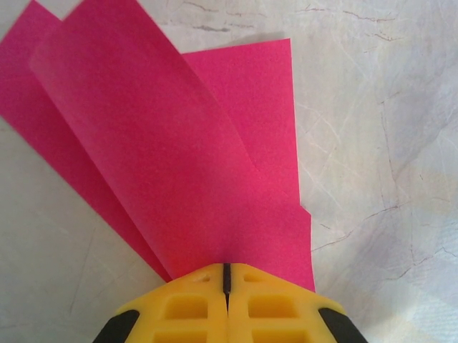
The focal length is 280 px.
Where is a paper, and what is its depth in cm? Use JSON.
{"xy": [169, 150], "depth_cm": 7.0}
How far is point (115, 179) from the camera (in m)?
0.066
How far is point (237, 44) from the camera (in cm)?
7.6
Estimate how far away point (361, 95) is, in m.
0.107
